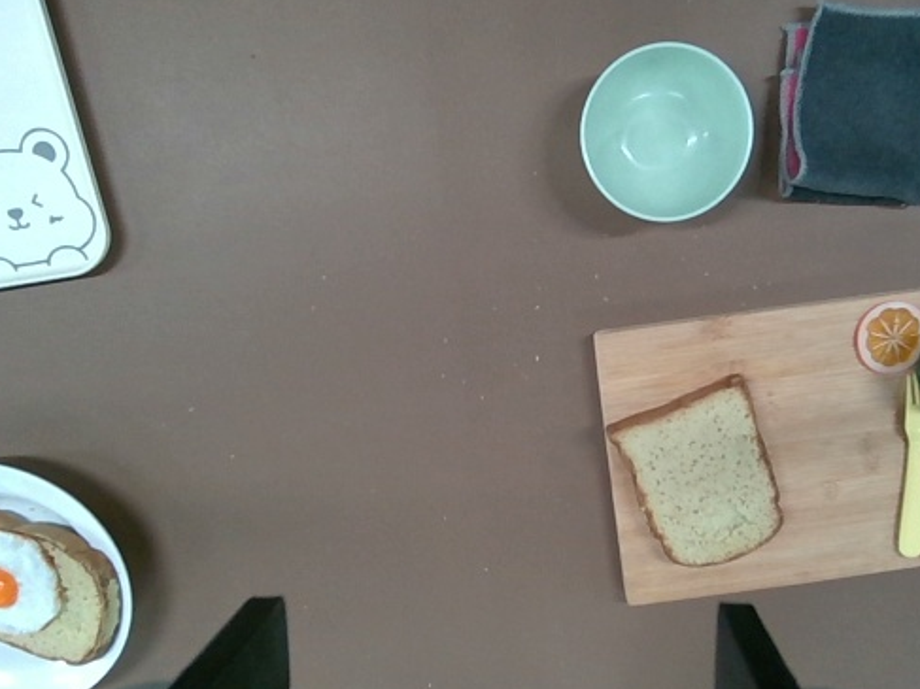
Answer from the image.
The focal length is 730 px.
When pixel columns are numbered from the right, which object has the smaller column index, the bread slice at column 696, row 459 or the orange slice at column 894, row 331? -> The orange slice
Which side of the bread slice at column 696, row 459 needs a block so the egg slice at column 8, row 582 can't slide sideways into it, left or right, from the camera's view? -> Left
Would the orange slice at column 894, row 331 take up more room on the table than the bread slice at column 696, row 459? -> No
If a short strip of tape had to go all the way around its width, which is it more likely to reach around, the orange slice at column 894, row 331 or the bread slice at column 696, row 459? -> The orange slice
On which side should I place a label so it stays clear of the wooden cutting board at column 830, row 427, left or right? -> Left
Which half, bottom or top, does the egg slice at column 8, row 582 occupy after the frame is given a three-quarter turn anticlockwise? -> Top
